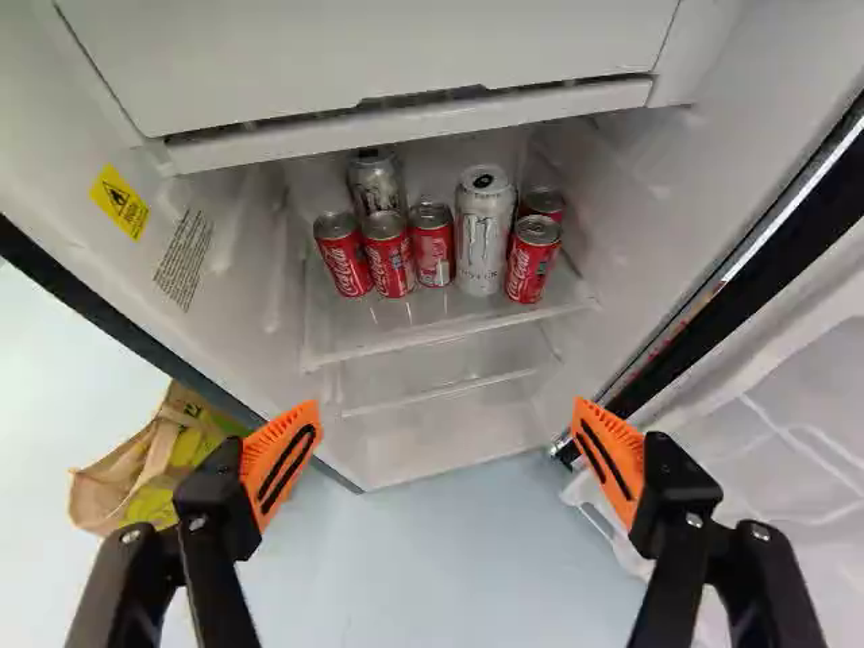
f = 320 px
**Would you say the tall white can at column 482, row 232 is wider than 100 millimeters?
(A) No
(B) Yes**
(A) No

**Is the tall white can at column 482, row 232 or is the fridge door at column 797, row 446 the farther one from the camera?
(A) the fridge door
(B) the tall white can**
(B) the tall white can

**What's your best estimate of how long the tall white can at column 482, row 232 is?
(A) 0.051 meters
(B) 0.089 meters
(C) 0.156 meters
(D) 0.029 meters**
(C) 0.156 meters

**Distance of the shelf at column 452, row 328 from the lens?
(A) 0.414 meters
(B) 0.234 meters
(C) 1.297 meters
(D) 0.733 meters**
(A) 0.414 meters

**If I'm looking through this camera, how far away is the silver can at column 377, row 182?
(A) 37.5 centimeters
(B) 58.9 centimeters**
(A) 37.5 centimeters

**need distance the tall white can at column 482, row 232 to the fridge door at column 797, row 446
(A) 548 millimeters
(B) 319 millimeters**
(B) 319 millimeters

